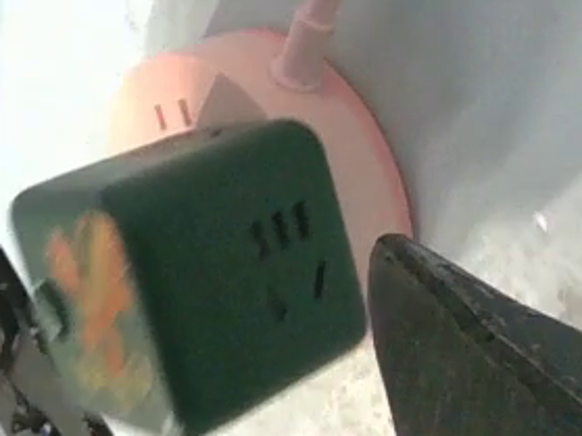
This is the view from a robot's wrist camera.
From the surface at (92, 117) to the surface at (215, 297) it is eighteen centimetres.
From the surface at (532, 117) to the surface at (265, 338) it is seven centimetres.
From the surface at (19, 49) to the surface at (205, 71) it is seventeen centimetres.
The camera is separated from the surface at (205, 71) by twenty-three centimetres.
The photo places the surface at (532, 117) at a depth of twenty centimetres.
